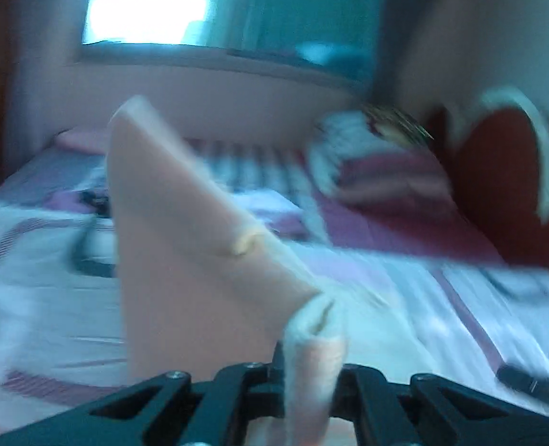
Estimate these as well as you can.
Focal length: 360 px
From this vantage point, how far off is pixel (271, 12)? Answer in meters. 1.641 m.
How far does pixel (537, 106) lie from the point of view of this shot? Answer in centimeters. 108.2 cm.
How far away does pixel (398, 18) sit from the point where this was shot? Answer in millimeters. 1553 mm.
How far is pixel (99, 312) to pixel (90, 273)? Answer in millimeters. 58 mm.
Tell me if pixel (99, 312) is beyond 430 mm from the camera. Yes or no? No.
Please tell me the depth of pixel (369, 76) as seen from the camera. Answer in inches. 66.6 in.
